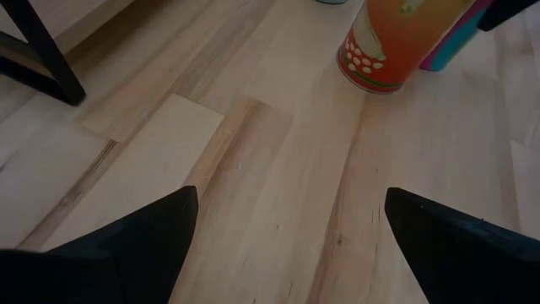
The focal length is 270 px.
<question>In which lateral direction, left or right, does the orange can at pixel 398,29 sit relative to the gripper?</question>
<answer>right</answer>
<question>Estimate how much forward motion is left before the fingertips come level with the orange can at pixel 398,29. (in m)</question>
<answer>0.097 meters</answer>
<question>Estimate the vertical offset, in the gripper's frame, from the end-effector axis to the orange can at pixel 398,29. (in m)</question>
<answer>0.071 meters up</answer>
